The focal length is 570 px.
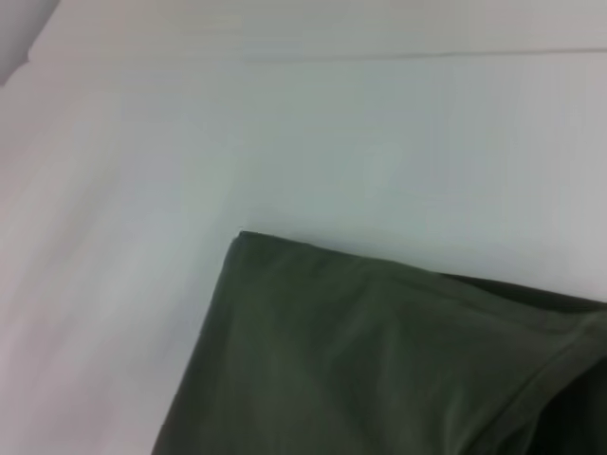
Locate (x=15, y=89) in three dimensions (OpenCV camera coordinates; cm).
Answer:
(-36.5, -17.4, 72.3)

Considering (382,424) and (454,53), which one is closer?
(382,424)

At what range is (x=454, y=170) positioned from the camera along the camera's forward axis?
0.35 meters

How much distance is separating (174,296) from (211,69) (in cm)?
22.9

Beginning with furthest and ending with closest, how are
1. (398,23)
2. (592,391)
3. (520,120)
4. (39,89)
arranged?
(39,89)
(398,23)
(520,120)
(592,391)

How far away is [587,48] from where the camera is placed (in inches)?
13.74

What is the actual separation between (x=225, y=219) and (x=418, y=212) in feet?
0.50

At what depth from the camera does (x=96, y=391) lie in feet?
1.35

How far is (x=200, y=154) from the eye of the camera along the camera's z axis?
482 millimetres

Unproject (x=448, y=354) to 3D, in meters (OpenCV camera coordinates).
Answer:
(0.069, 0.062, 0.286)

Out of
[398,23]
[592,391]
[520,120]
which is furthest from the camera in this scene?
[398,23]

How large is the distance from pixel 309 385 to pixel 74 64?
0.53 meters

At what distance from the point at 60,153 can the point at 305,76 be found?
289mm

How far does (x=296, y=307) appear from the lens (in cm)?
35.0

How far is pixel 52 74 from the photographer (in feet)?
2.27

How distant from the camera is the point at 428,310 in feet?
1.00

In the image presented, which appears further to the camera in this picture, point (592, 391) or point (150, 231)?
point (150, 231)

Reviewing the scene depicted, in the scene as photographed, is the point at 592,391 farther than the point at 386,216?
No

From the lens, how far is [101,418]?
1.297 ft

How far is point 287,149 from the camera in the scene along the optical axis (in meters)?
0.43

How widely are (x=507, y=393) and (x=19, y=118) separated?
2.074 ft

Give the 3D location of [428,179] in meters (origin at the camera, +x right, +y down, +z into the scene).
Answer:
(0.074, -0.031, 0.358)

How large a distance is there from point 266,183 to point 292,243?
0.07 m
